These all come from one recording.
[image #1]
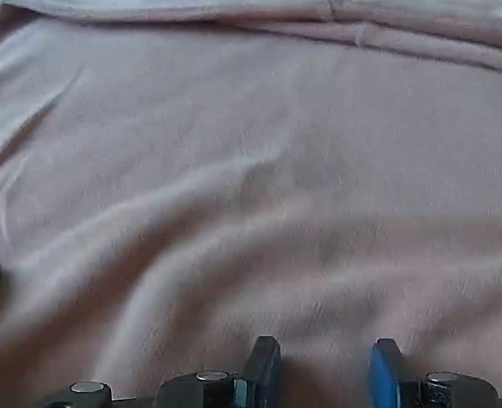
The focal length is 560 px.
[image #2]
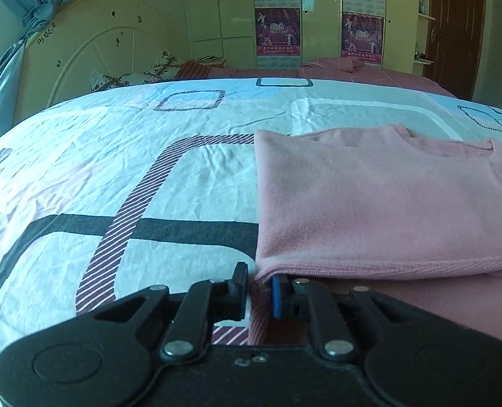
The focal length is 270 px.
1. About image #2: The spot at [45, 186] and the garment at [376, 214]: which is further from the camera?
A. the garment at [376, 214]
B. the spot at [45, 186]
B
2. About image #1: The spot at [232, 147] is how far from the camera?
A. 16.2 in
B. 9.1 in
B
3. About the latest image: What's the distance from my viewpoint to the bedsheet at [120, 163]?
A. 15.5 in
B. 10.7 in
B
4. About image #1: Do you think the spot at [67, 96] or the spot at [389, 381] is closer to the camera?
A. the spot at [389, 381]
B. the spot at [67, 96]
A
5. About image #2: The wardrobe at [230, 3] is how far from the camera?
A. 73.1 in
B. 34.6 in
A
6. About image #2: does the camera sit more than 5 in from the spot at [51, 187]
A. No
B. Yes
B
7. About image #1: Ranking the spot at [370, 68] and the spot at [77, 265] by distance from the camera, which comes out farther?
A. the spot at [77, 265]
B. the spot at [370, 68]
B
